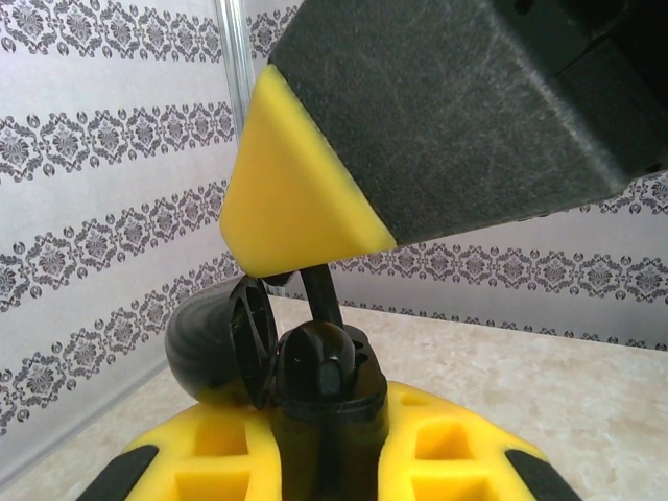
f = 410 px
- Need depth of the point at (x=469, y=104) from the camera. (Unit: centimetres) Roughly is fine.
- ~6 centimetres.
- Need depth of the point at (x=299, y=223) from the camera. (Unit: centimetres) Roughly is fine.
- ~7 centimetres.
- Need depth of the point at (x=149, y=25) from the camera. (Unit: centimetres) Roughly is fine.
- ~59 centimetres.
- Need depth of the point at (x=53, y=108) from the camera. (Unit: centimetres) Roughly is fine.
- ~49 centimetres.
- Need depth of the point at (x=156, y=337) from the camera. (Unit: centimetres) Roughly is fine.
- ~65 centimetres.
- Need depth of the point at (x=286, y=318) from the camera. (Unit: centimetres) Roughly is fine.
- ~73 centimetres.
